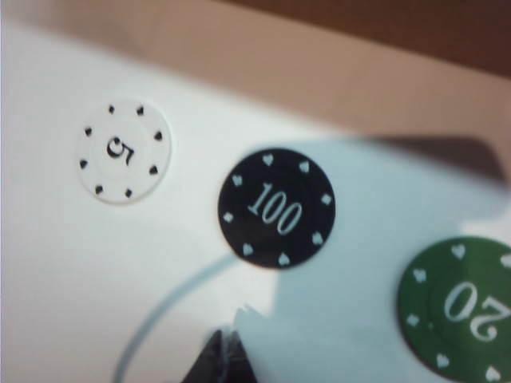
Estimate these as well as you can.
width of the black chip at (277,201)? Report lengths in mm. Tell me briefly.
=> It's about 39 mm across.
